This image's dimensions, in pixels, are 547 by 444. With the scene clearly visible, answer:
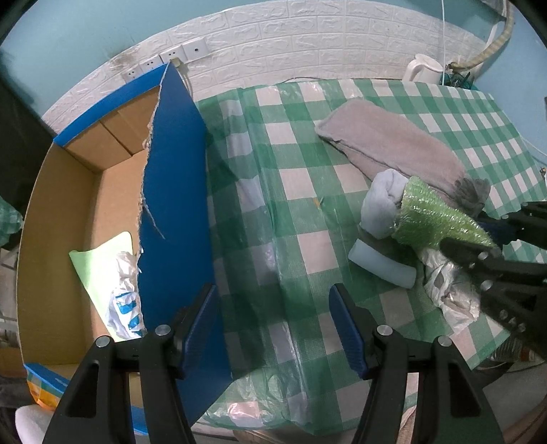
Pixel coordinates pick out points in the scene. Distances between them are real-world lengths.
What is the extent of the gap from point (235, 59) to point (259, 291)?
30.98 inches

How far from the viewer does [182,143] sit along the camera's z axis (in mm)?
175

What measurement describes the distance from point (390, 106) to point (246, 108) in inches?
8.02

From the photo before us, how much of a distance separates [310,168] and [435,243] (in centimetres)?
14.1

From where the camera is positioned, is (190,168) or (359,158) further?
(359,158)

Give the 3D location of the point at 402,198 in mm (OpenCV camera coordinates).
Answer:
(109, -20, 164)

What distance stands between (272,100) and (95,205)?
0.299 meters

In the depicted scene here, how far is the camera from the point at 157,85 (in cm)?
18.6

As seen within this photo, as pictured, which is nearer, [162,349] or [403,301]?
[162,349]

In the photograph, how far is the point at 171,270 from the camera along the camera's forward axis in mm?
113

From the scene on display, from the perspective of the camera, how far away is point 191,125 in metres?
0.205

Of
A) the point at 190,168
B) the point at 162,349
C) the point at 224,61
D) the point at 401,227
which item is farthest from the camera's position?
the point at 224,61

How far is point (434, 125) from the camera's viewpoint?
245 mm

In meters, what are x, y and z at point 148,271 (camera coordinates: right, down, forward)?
(-0.059, 0.023, 0.091)

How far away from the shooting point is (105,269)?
21.1 centimetres

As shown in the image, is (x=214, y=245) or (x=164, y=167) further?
(x=214, y=245)

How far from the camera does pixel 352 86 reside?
0.257 metres

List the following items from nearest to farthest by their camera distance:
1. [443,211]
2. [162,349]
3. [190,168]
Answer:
[162,349] → [443,211] → [190,168]

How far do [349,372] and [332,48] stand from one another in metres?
0.916

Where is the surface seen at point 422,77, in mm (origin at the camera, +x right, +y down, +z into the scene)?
(538, -531, 531)

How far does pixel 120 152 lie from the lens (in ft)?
0.850

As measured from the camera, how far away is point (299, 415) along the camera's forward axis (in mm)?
133

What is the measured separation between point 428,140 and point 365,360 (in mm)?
237
